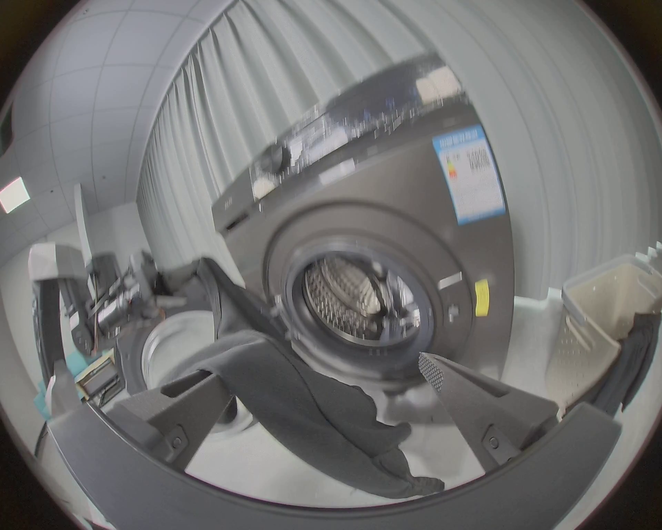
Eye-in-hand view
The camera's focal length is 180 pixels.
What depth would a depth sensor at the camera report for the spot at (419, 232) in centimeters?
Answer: 23.4 cm
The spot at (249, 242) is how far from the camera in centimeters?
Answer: 40.5 cm
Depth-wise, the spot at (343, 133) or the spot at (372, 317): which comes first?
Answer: the spot at (343, 133)
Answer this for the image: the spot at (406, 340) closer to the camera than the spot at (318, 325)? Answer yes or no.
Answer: yes
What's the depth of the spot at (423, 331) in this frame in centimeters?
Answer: 29.1 cm
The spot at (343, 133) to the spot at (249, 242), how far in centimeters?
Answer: 31.4 cm
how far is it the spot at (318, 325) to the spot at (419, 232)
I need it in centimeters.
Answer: 36.4 cm
